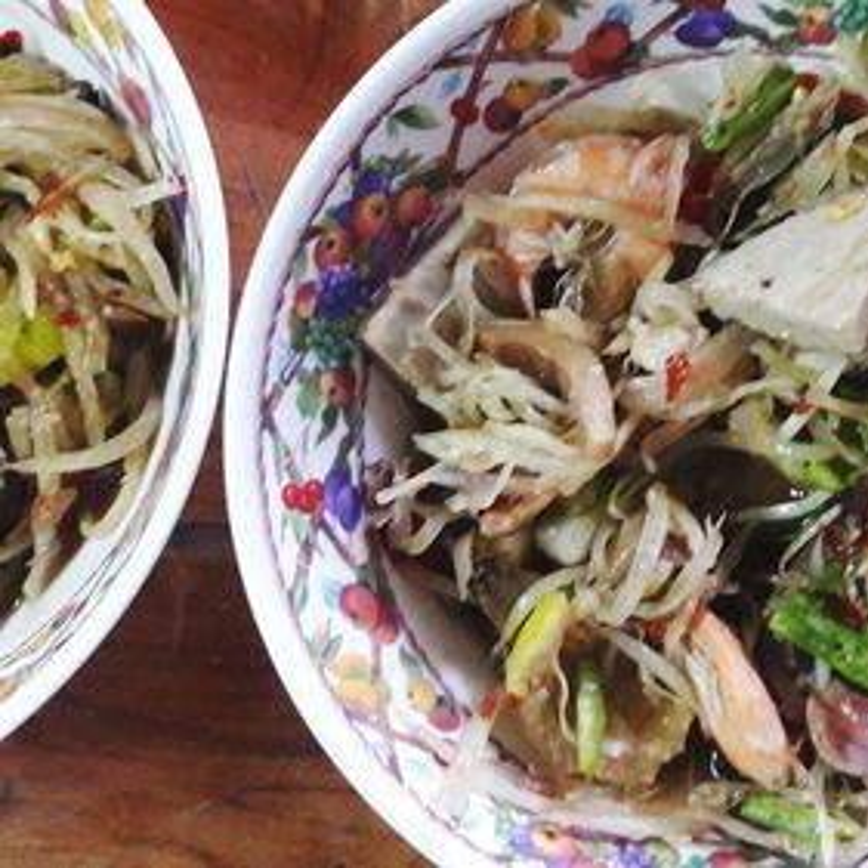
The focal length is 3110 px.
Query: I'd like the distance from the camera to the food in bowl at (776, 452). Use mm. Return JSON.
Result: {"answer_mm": 520}
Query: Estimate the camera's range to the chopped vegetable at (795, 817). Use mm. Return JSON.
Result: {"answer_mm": 524}
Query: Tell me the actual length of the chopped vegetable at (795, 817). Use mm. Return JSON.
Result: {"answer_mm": 20}
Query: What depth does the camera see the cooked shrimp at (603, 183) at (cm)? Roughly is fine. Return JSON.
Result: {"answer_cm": 52}
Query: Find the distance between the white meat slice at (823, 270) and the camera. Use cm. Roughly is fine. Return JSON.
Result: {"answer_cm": 51}
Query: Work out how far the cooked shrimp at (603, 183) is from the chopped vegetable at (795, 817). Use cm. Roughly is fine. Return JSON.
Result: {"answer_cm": 11}
